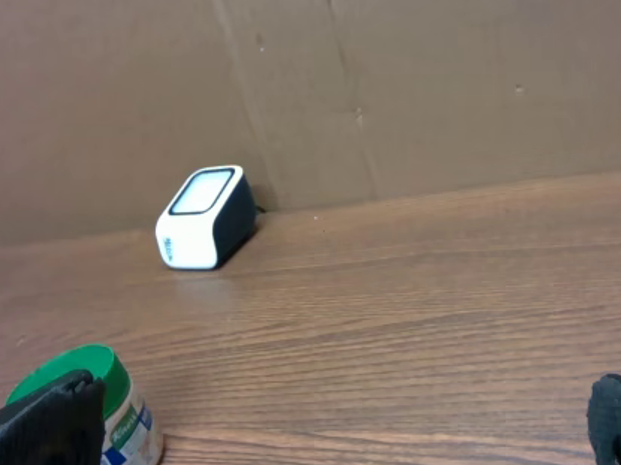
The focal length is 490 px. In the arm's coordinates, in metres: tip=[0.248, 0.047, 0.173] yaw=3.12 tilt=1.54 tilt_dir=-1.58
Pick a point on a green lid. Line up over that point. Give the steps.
Green lid: at (95, 358)
Going straight down, the gripper lands: below the picture
Gap right in the picture ≈ -0.202 m
Gap up in the picture ≈ 0.170 m
Picture right, in the arm's axes = (cos(yaw), sin(yaw)) = (cos(3.12), sin(3.12)) = (-1.000, 0.022)
Picture up, in the arm's axes = (-sin(yaw), cos(yaw)) = (-0.022, -1.000)
Move = gap right × picture right + gap up × picture up = -0.202 × (-1.000, 0.022) + 0.170 × (-0.022, -1.000) = (0.198, -0.174) m
Goal = tip + move = (0.248, 0.047) + (0.198, -0.174) = (0.446, -0.127) m
Length of the move = √(0.198² + (-0.174)²) = 0.264 m
Already lined up (within 0.02 m)? 0.264 ≥ 0.02, so no
